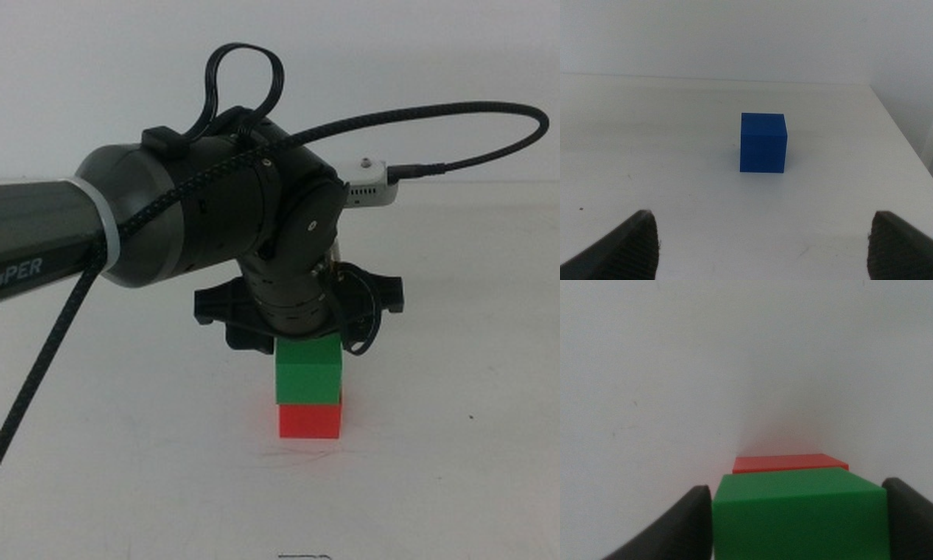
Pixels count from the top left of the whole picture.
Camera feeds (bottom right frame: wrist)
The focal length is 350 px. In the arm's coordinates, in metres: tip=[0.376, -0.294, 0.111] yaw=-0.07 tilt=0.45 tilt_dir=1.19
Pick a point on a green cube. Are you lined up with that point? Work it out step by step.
Green cube: pixel (799, 518)
Spot straight below the gripper: (804, 506)
Gap right in the picture ~ -0.004 m
Gap up in the picture ~ 0.000 m
Picture right, in the arm's axes = (cos(yaw), sin(yaw)) = (cos(-0.07), sin(-0.07)) = (0.998, -0.070)
Picture up, in the arm's axes = (-sin(yaw), cos(yaw)) = (0.070, 0.998)
Move = gap right * picture right + gap up * picture up = -0.004 * (0.998, -0.070) + 0.000 * (0.070, 0.998) = (-0.004, 0.000) m
Target = tip + move = (0.376, -0.294) + (-0.004, 0.000) = (0.372, -0.294) m
Length of the move = sqrt((-0.004)**2 + 0.000**2) = 0.004 m
Lined up (within 0.02 m)? 0.004 < 0.02, so yes
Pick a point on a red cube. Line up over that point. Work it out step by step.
Red cube: pixel (789, 464)
Spot straight below the gripper: (804, 506)
Gap right in the picture ~ 0.003 m
Gap up in the picture ~ 0.009 m
Picture right, in the arm's axes = (cos(yaw), sin(yaw)) = (cos(-0.07), sin(-0.07)) = (0.998, -0.070)
Picture up, in the arm's axes = (-sin(yaw), cos(yaw)) = (0.070, 0.998)
Move = gap right * picture right + gap up * picture up = 0.003 * (0.998, -0.070) + 0.009 * (0.070, 0.998) = (0.004, 0.009) m
Target = tip + move = (0.376, -0.294) + (0.004, 0.009) = (0.380, -0.285) m
Length of the move = sqrt(0.004**2 + 0.009**2) = 0.010 m
Lined up to begin with (within 0.02 m)? 0.010 < 0.02, so yes
